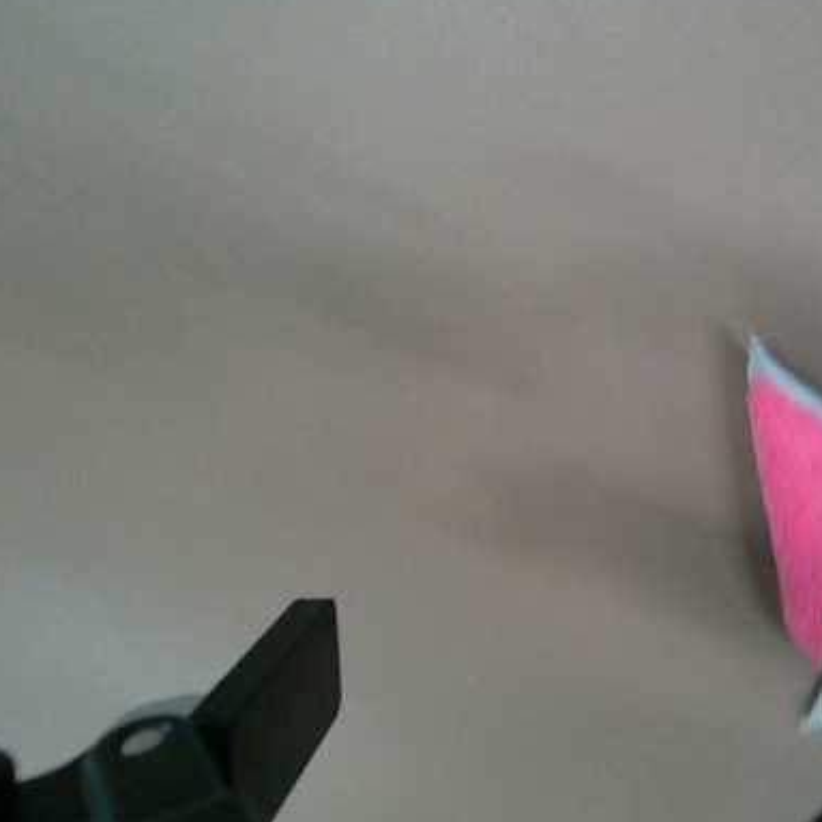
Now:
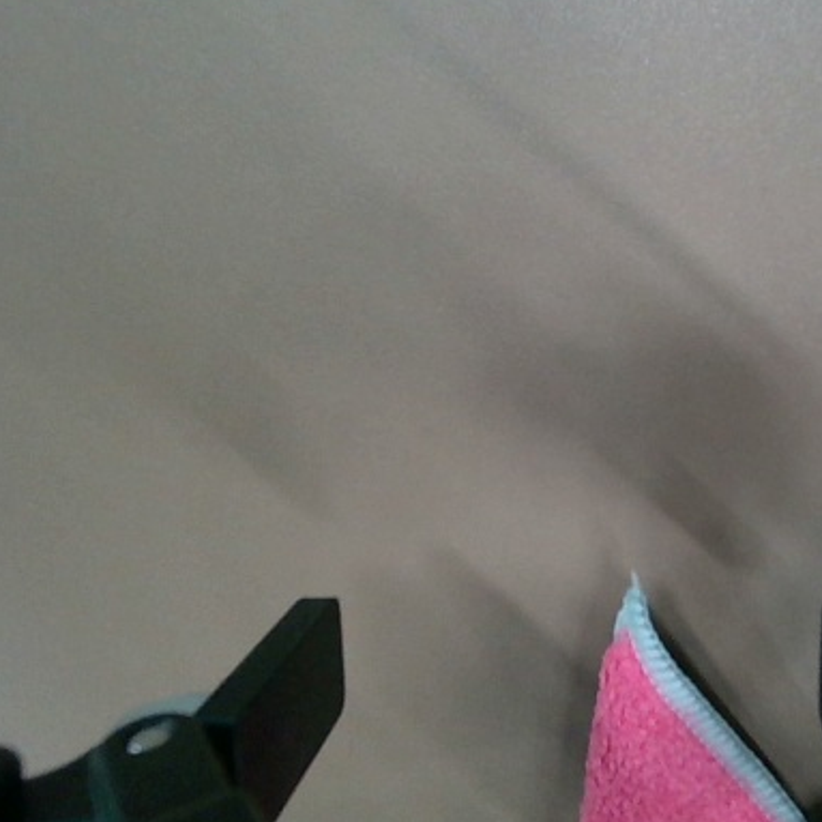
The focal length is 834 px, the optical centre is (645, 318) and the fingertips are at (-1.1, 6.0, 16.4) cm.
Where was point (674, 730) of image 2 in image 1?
[811, 421]
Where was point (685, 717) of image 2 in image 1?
[816, 411]
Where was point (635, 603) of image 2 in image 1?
[758, 353]
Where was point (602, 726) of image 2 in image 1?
[761, 440]
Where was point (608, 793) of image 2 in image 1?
[779, 480]
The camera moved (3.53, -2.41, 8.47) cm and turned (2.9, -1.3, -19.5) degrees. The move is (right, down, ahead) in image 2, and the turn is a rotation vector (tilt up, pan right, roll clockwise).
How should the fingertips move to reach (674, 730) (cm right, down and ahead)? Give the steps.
Match in image 1: (811, 421)
Lens distortion: small
Without the rotation = (811, 421) rotated by (-2.9, 1.3, 19.5) degrees = (780, 517)
Disparity in y = 517 - 730 = -213 px
Pixels from centre = 517 - 318 = 199 px
Depth = (focal length * move down - pixels from centre * move ahead) / disparity = (834 * (-2.41) - 199 * 8.47) / (-213) = (-2009.94 - 1685.53) / (-213) = -3695.47 / (-213) = 17.3 cm
Right of the camera = (x - centre x) * depth / focal length = (674 - 645) * 17.3 / 834 = 0.6 cm
Down from the camera = (y - centre y) * depth / focal length = (730 - 318) * 17.3 / 834 = 8.5 cm
Offset = (right, down, depth) - fingertips = (0.6, 8.5, 17.3) - (-1.1, 6.0, 16.4) = (1.7, 2.5, 0.9) cm
Between the fingers? no
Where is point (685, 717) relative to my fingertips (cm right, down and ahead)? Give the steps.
Match in image 1: (816, 411)
Lens distortion: small
Without the rotation = (816, 411) rotated by (-2.9, 1.3, 19.5) degrees = (788, 510)
Disparity in y = 510 - 717 = -207 px
Pixels from centre = 510 - 318 = 192 px
Depth = (focal length * move down - pixels from centre * move ahead) / disparity = (834 * (-2.41) - 192 * 8.47) / (-207) = (-2009.94 - 1626.24) / (-207) = -3636.18 / (-207) = 17.6 cm
Right of the camera = (x - centre x) * depth / focal length = (685 - 645) * 17.6 / 834 = 0.8 cm
Down from the camera = (y - centre y) * depth / focal length = (717 - 318) * 17.6 / 834 = 8.4 cm
Offset = (right, down, depth) - fingertips = (0.8, 8.4, 17.6) - (-1.1, 6.0, 16.4) = (1.9, 2.4, 1.2) cm
Between the fingers? no
